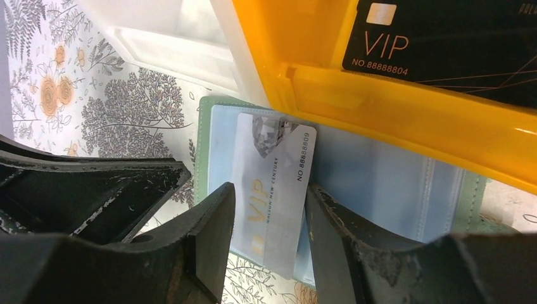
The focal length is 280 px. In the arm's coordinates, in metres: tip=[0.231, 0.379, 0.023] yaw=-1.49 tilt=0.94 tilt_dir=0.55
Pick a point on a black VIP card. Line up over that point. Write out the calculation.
Black VIP card: at (452, 44)
Going straight down, the gripper lands at: (275, 186)
Offset right in the image ≈ 0.082 m
Offset up in the image ≈ 0.066 m
Image right, in the arm's axes = (cos(yaw), sin(yaw)) = (cos(-1.49), sin(-1.49)) = (0.081, -0.997)
Image up, in the arm's axes = (-sin(yaw), cos(yaw)) = (0.997, 0.081)
Move = offset right * image right + offset up * image up = 0.082 * (0.081, -0.997) + 0.066 * (0.997, 0.081) = (0.072, -0.076) m
Goal = tip + move = (0.231, 0.379) + (0.072, -0.076) = (0.303, 0.303) m
Distance to move = sqrt(0.072^2 + (-0.076)^2) = 0.105 m
Lined up before the move (within 0.02 m)? 0.105 >= 0.02, so no
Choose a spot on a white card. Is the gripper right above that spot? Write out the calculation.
White card: at (275, 142)
Going straight down, the gripper lands at: (275, 186)
Offset right in the image ≈ 0.001 m
Offset up in the image ≈ 0.025 m
Image right, in the arm's axes = (cos(yaw), sin(yaw)) = (cos(-1.49), sin(-1.49)) = (0.081, -0.997)
Image up, in the arm's axes = (-sin(yaw), cos(yaw)) = (0.997, 0.081)
Move = offset right * image right + offset up * image up = 0.001 * (0.081, -0.997) + 0.025 * (0.997, 0.081) = (0.025, 0.001) m
Goal = tip + move = (0.231, 0.379) + (0.025, 0.001) = (0.256, 0.380) m
Distance to move = sqrt(0.025^2 + 0.001^2) = 0.025 m
Lined up (within 0.02 m)? 0.025 >= 0.02, so no
